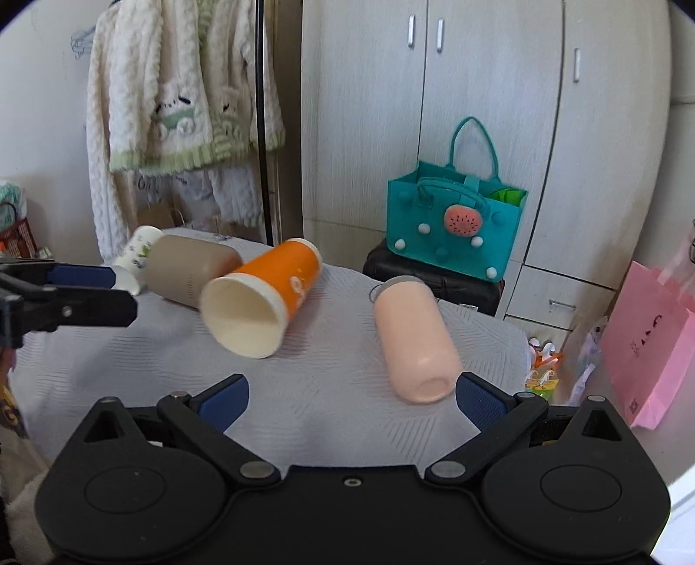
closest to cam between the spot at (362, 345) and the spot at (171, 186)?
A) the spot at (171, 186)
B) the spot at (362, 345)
B)
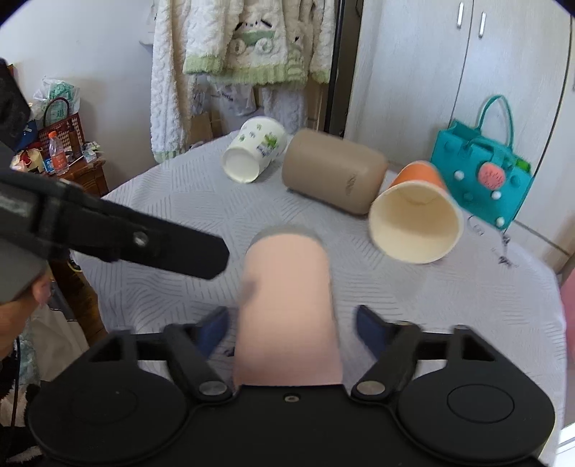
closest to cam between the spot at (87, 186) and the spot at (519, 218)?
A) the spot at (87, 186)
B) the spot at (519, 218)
B)
